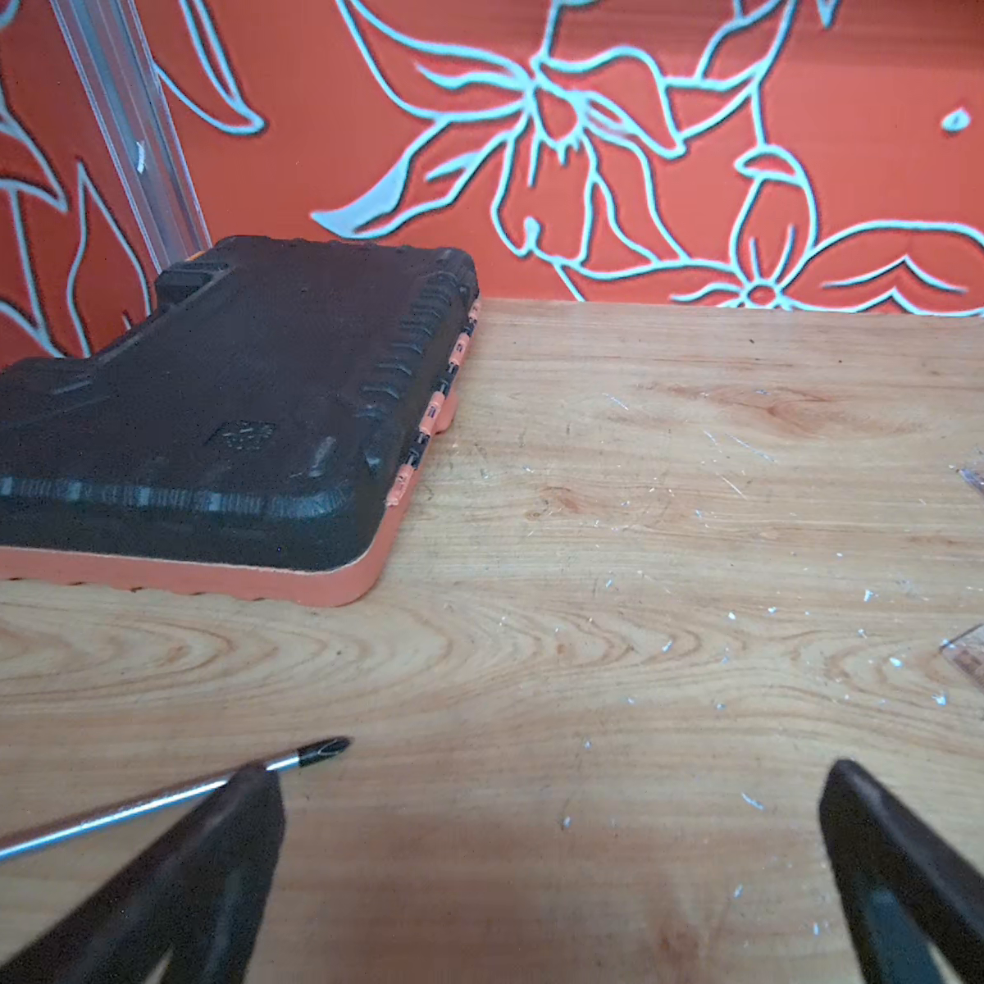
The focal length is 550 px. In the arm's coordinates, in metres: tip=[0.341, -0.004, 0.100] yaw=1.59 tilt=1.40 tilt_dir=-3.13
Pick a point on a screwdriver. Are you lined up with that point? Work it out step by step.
Screwdriver: pixel (93, 818)
Going straight down, the gripper lands at: (544, 958)
Gap right in the image ≈ -0.138 m
Gap up in the image ≈ 0.031 m
Image right, in the arm's axes = (cos(yaw), sin(yaw)) = (cos(1.59), sin(1.59)) = (-0.019, 1.000)
Image up, in the arm's axes = (-sin(yaw), cos(yaw)) = (-1.000, -0.019)
Move = gap right * image right + gap up * image up = -0.138 * (-0.019, 1.000) + 0.031 * (-1.000, -0.019) = (-0.028, -0.139) m
Goal = tip + move = (0.341, -0.004) + (-0.028, -0.139) = (0.313, -0.143) m
Distance to move = sqrt((-0.028)^2 + (-0.139)^2) = 0.142 m
Lined up (within 0.02 m)? 0.142 >= 0.02, so no
